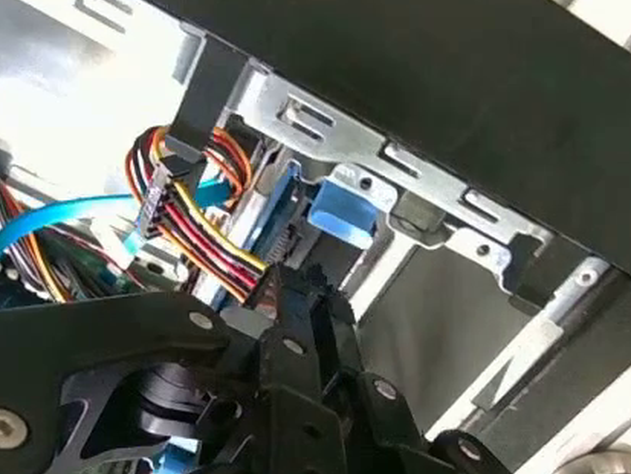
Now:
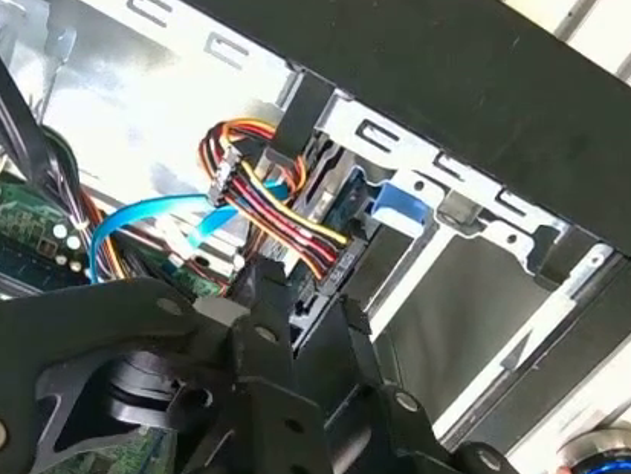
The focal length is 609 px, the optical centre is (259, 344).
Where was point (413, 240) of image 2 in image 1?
[362, 252]
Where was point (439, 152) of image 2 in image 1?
[384, 140]
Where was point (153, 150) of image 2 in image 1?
[96, 144]
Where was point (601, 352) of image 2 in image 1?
[593, 389]
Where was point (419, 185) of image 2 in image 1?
[366, 183]
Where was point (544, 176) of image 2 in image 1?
[519, 172]
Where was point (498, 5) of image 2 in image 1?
out of view
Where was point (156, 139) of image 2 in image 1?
[99, 132]
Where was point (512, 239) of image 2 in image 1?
[484, 250]
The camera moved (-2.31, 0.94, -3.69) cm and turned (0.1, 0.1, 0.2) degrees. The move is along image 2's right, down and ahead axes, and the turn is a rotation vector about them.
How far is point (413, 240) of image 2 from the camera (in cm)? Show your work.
Same point in image 1: (362, 252)
Lens distortion: small
With the camera's turn undone = (362, 252) rotated by (-0.1, -0.1, -0.2) degrees = (361, 253)
Parallax in x = 361 - 413 = -52 px
Pixels from centre = 361 - 259 = 102 px
Depth = (focal length × move right - pixels from centre × move ahead) / parallax = (609 × (-2.31) - 102 × (-3.69)) / (-52) = (-1406.79 - (-376.38)) / (-52) = -1030.41 / (-52) = 19.8 cm
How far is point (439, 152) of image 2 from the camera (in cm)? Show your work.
Same point in image 1: (384, 140)
Lens distortion: small
With the camera's turn undone = (384, 140) rotated by (-0.1, -0.1, -0.2) degrees = (382, 141)
Parallax in x = 382 - 439 = -57 px
Pixels from centre = 382 - 259 = 123 px
Depth = (focal length × move right - pixels from centre × move ahead) / parallax = (609 × (-2.31) - 123 × (-3.69)) / (-57) = (-1406.79 - (-453.87)) / (-57) = -952.92 / (-57) = 16.7 cm
